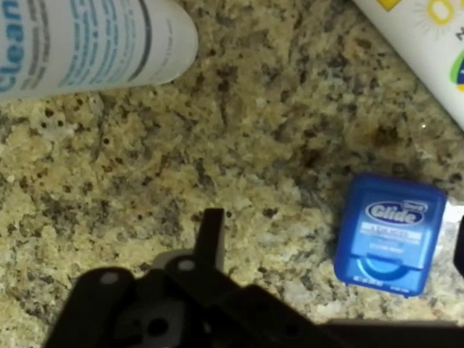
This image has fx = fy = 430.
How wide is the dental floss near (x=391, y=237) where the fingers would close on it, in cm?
4.0
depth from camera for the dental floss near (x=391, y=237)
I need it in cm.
18.2
